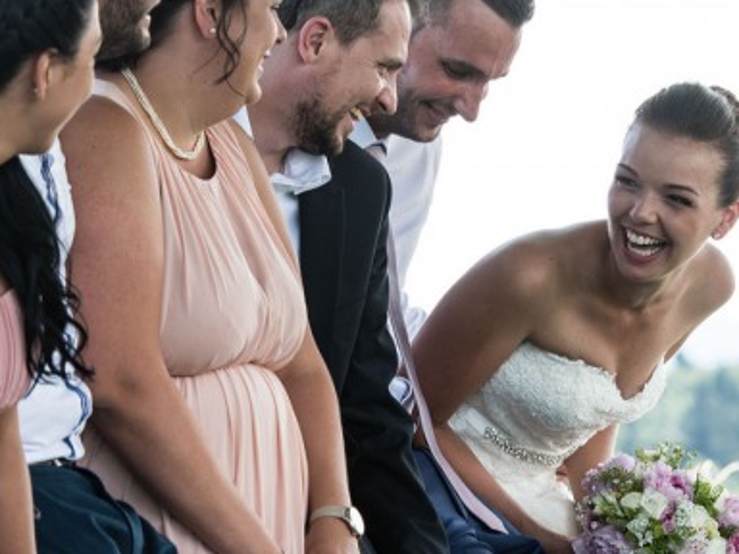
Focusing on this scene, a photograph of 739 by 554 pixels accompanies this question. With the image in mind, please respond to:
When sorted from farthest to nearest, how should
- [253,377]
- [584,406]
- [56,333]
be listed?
[584,406] > [253,377] > [56,333]

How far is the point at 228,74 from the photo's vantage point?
7736 millimetres

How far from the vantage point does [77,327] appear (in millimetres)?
6793

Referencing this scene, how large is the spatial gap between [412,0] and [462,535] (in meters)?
1.62

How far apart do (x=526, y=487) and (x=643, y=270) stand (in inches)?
26.5

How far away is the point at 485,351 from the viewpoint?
11.0 m

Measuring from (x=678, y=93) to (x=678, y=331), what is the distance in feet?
3.69

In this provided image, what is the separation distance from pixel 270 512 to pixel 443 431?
9.99ft

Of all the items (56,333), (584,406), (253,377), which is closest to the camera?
(56,333)

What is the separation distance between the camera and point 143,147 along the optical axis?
7542mm

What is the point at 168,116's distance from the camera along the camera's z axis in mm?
7857

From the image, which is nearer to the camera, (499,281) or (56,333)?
(56,333)

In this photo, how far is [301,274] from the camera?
8.90 m

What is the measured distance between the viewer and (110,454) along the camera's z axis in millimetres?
7575

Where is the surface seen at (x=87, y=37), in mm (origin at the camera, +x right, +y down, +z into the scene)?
(-421, -358, 6192)

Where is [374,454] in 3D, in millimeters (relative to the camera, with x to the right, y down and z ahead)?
(11, 398, 9273)

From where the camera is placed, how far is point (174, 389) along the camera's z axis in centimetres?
745

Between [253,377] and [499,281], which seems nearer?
[253,377]

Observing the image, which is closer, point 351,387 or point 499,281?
point 351,387

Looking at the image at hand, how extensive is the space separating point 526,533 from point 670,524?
50 cm

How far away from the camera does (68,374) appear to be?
280 inches

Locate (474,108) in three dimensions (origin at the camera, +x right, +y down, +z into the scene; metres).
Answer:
(0.27, -0.44, 10.81)

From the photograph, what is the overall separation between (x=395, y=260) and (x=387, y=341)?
78 cm
